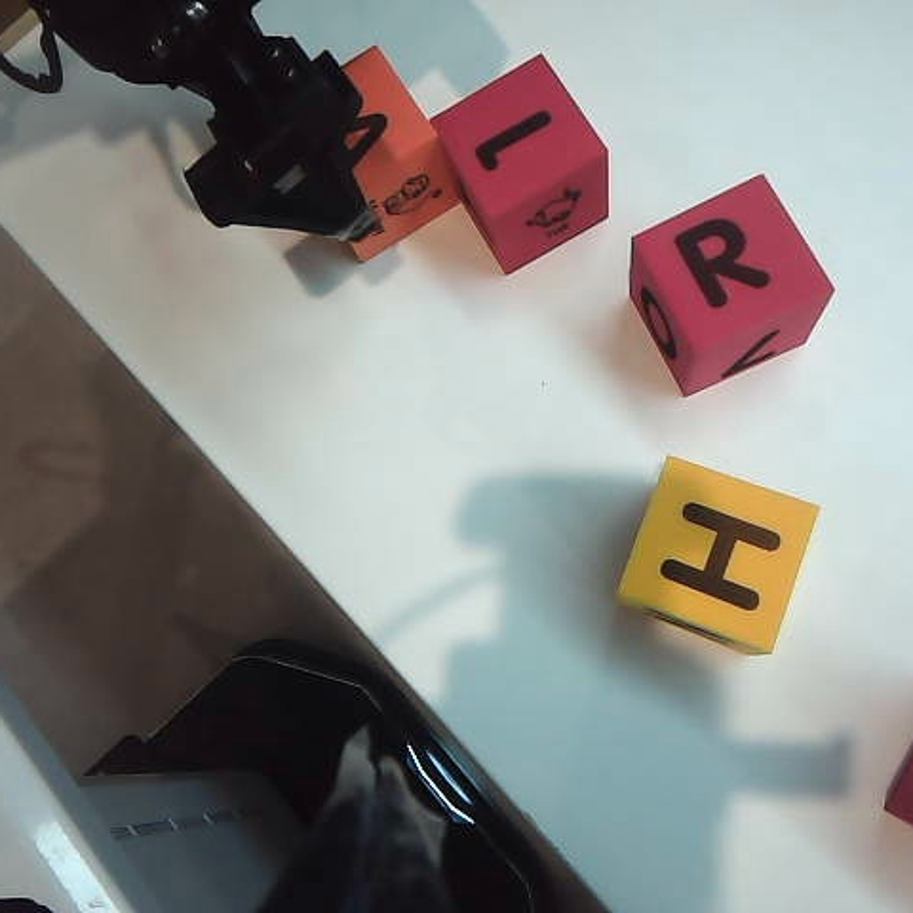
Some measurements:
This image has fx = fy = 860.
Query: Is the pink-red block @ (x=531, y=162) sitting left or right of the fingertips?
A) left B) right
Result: B
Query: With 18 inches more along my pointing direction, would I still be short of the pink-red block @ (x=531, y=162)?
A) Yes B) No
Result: B
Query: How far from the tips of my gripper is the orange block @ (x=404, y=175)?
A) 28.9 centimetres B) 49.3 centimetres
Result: A
